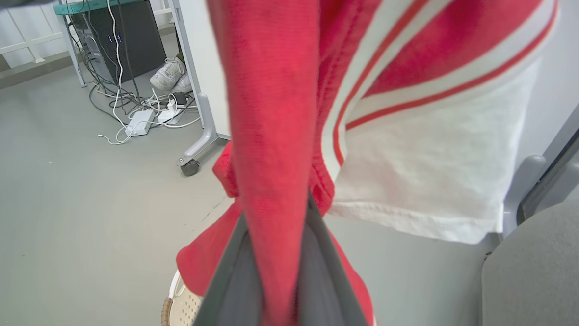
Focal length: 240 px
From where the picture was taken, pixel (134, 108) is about 4.2 ft away.
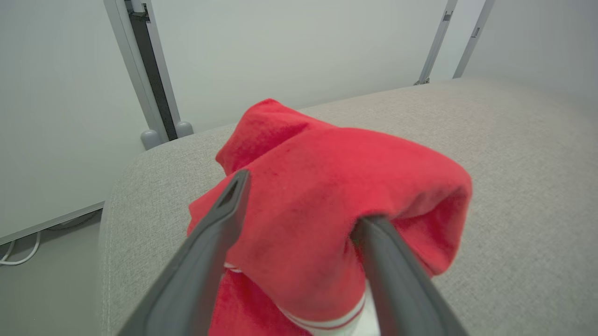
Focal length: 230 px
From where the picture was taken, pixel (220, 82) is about 1.9 ft away.
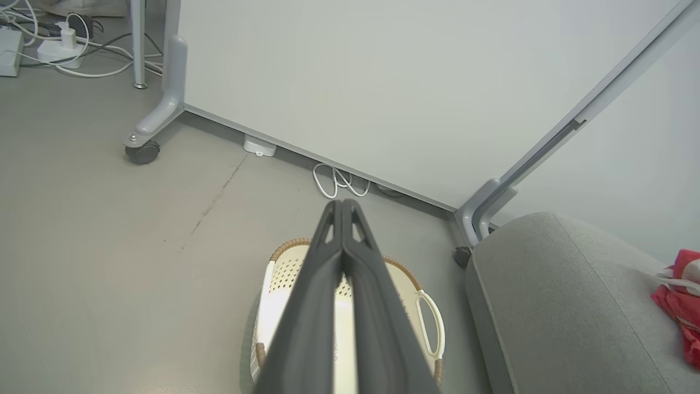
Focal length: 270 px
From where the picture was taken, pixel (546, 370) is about 1.4 ft away.
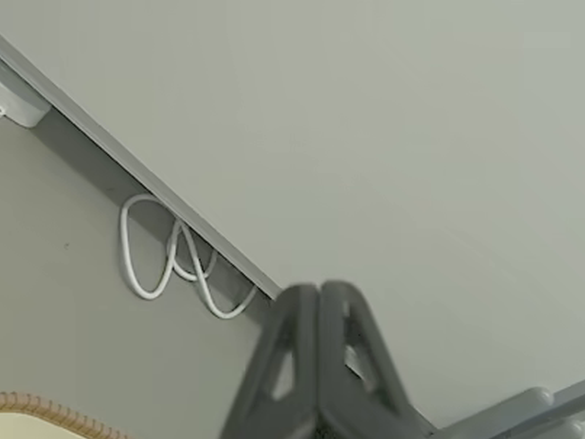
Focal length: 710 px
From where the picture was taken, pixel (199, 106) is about 2.4 ft away.
